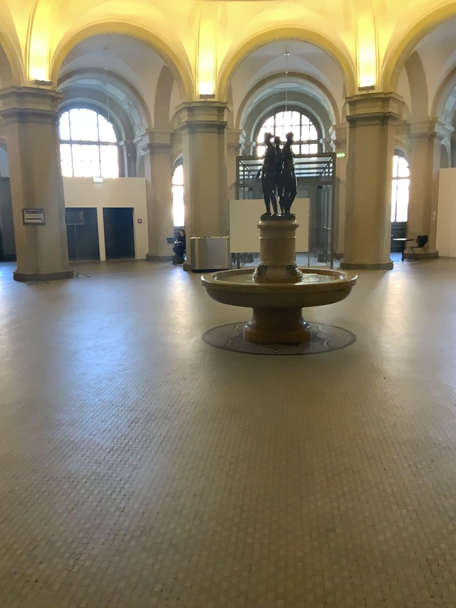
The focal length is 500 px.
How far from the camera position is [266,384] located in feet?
15.2

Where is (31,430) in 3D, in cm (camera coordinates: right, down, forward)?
(-144, 97, 371)

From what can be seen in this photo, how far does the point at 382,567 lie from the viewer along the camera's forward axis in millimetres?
2211

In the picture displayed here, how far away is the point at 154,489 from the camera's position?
9.40 ft

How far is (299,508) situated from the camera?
104 inches

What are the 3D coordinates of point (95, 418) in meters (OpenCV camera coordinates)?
(-1.02, 0.94, 3.91)

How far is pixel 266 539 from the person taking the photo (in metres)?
2.40

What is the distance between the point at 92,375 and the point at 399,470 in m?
3.03

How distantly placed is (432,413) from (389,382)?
2.35ft

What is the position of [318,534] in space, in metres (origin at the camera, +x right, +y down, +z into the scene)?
(0.44, 1.14, 2.44)

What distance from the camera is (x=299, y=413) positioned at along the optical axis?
3.96 metres

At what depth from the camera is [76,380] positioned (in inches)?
189

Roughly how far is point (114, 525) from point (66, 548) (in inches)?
10.1

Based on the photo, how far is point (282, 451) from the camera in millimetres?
3318

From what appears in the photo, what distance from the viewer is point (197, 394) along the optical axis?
4398 millimetres

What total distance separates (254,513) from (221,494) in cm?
26

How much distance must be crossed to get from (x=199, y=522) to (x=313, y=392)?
6.93 ft
